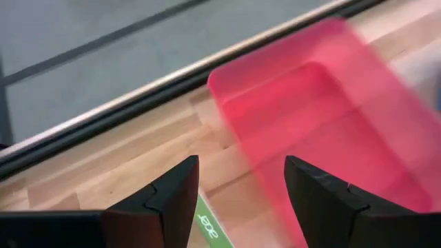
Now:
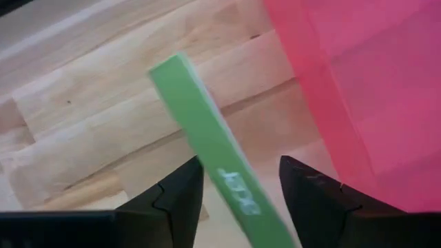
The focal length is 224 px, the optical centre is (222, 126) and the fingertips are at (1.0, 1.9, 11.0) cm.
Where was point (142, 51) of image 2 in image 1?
[162, 158]
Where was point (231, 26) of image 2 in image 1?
[211, 143]
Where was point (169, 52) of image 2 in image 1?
[177, 158]
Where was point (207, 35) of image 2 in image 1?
[198, 148]
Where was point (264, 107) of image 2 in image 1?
[233, 189]
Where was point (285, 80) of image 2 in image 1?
[244, 172]
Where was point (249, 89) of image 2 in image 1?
[224, 178]
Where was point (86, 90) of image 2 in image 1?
[124, 184]
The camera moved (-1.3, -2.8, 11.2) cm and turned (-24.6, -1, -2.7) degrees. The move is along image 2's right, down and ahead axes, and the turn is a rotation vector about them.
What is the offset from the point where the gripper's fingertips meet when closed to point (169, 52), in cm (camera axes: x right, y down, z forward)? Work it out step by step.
Match in image 1: (177, 158)
Lens distortion: small, but the shift is too small to rely on once the turn is undone
Depth ≈ 16.8 cm
Right of the camera = (x - centre x) * depth / focal length = (169 - 222) * 16.8 / 224 = -4.0 cm
Down from the camera = (y - centre y) * depth / focal length = (52 - 126) * 16.8 / 224 = -5.5 cm
From the fingertips = (right, down, depth) - fingertips = (-4.0, -5.5, 16.8) - (1.0, 1.9, 11.0) = (-5.0, -7.4, 5.8) cm
Would closing now pinch that exact spot? no
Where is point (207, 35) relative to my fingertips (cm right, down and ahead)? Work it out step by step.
Match in image 1: (198, 148)
Lens distortion: small, but the shift is too small to rely on once the turn is undone
Depth ≈ 16.6 cm
Right of the camera = (x - centre x) * depth / focal length = (207 - 222) * 16.6 / 224 = -1.1 cm
Down from the camera = (y - centre y) * depth / focal length = (35 - 126) * 16.6 / 224 = -6.7 cm
From the fingertips = (right, down, depth) - fingertips = (-1.1, -6.7, 16.6) - (1.0, 1.9, 11.0) = (-2.1, -8.6, 5.6) cm
Would closing now pinch that exact spot? no
